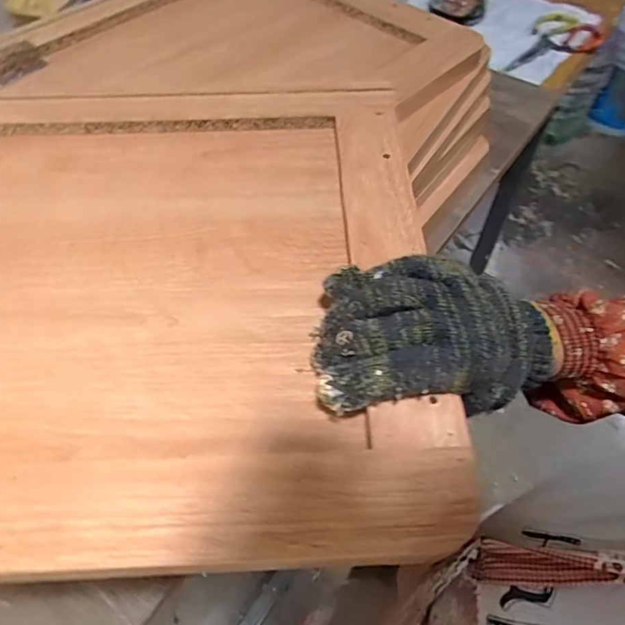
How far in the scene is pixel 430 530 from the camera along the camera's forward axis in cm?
24.9

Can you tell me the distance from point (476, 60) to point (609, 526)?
1.598 feet

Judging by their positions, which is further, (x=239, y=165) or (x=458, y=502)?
(x=239, y=165)

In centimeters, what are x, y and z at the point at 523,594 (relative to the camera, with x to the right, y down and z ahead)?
(9.4, 12.6, 23.6)

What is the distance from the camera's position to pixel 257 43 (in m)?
0.583

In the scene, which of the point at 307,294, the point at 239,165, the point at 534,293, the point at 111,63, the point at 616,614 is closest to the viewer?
the point at 616,614

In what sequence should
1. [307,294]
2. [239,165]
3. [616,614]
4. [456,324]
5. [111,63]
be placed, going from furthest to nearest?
[111,63] > [239,165] > [307,294] > [456,324] > [616,614]

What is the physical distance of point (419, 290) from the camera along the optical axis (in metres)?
0.294

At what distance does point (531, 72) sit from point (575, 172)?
1.254 meters

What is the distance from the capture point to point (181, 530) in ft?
0.813

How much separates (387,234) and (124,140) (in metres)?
0.236

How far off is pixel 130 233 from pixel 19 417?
14.5 centimetres

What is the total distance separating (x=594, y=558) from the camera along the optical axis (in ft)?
0.720

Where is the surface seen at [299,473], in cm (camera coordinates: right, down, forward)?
(-0.6, 8.1, 26.4)

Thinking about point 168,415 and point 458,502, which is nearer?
point 458,502

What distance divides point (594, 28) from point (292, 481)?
97.1 centimetres

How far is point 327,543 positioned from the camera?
0.804 feet

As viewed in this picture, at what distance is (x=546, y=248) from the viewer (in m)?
1.715

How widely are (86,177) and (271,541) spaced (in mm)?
310

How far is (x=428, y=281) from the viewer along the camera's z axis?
29.9 cm

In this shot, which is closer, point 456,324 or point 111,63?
point 456,324

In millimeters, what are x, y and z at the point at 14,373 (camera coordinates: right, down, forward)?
(-175, 36, 308)

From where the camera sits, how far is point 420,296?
0.293m
